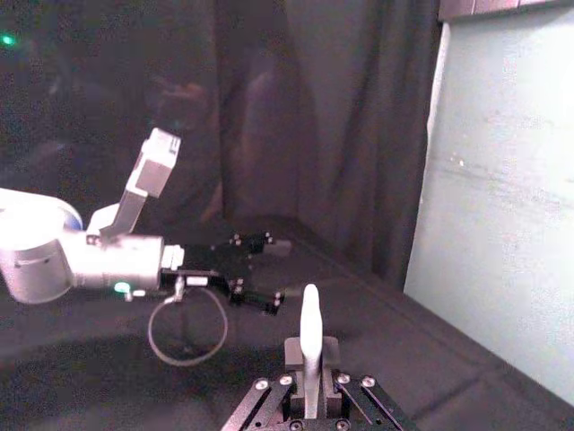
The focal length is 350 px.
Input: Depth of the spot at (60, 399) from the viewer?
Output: The camera is 14.1 inches from the spot at (60, 399).
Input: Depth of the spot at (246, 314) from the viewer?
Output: The camera is 20.1 inches from the spot at (246, 314).
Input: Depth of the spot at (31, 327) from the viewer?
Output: The camera is 18.1 inches from the spot at (31, 327).
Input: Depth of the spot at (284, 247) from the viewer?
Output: The camera is 17.6 inches from the spot at (284, 247).
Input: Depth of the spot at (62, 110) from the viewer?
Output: The camera is 27.6 inches from the spot at (62, 110).
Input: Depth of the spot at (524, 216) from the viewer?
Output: The camera is 27.3 inches from the spot at (524, 216).
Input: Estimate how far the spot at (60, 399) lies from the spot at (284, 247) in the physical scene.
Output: Straight line: 11.3 inches.
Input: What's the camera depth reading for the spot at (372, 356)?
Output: 17.4 inches, roughly.
